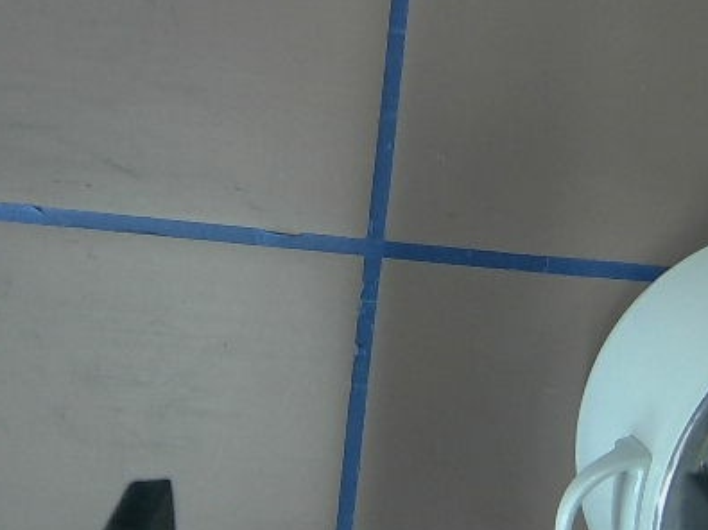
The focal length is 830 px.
Measure how far the pot near 674,359 is from the gripper's fingertips.
1) 25.7 centimetres 2) 15.1 centimetres
1) 25.7 centimetres
